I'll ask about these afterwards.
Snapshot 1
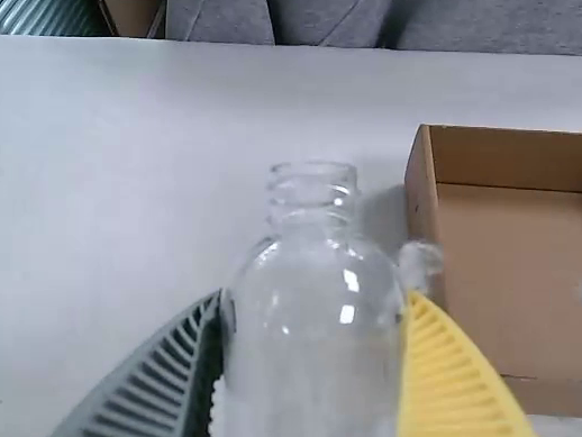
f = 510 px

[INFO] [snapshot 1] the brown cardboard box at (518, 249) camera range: 0.323 m
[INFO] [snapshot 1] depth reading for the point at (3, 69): 0.437 m
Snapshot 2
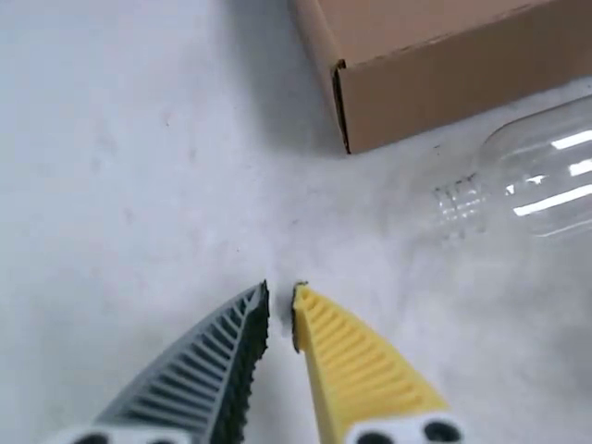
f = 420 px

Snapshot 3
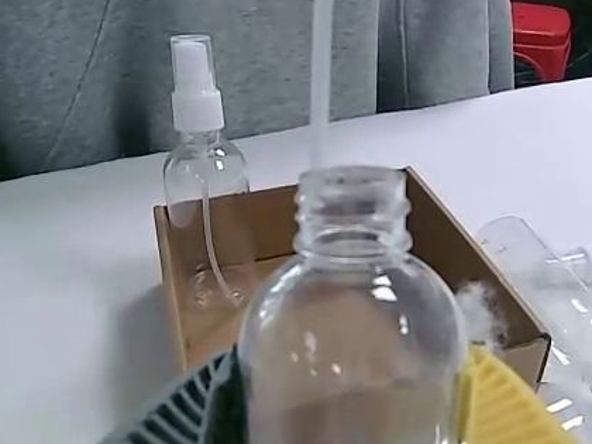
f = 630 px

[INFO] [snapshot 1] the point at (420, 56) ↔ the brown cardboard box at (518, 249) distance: 0.204 m
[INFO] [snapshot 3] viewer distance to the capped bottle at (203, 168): 0.340 m
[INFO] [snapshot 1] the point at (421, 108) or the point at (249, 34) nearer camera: the point at (421, 108)
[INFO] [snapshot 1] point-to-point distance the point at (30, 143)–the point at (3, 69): 0.107 m
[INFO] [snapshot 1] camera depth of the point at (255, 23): 0.472 m
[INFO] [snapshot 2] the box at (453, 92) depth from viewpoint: 0.147 m
